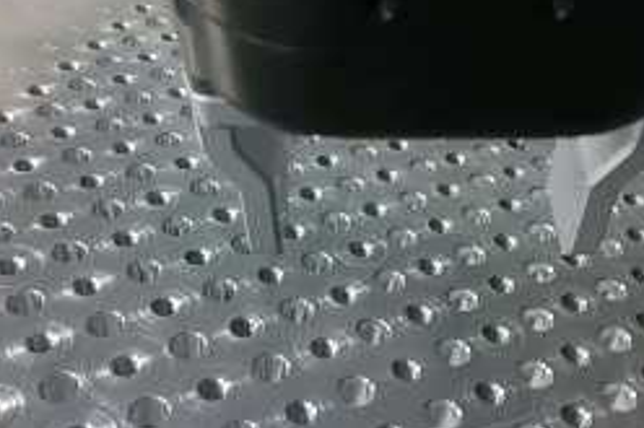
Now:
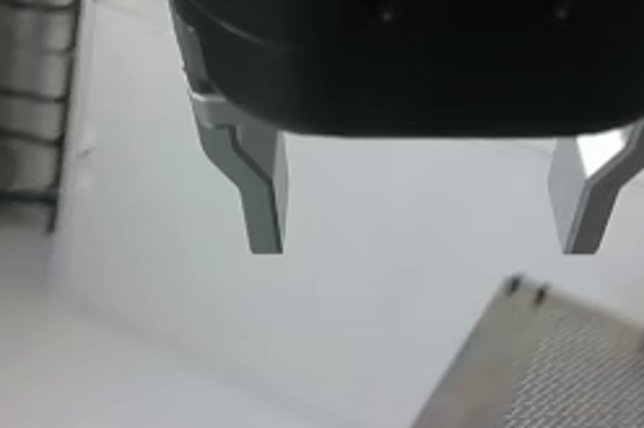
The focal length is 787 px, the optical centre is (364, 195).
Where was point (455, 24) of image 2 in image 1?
on the gripper
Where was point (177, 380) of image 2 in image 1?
hidden
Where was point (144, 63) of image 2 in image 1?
out of view
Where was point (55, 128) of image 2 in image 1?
out of view
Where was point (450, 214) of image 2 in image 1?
out of view
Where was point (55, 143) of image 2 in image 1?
out of view
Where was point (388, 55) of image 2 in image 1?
on the gripper
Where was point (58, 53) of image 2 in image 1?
out of view
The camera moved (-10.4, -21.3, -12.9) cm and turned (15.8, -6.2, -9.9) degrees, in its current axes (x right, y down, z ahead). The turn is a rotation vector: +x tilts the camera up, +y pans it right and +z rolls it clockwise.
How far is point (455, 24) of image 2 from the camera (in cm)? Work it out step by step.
Same point in image 1: it moves with the camera, so can't triangulate
Depth by eye ≈ 8.2 cm
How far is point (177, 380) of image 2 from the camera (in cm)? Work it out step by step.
Same point in image 1: hidden, so can't triangulate
Depth by eye ≈ 163.6 cm
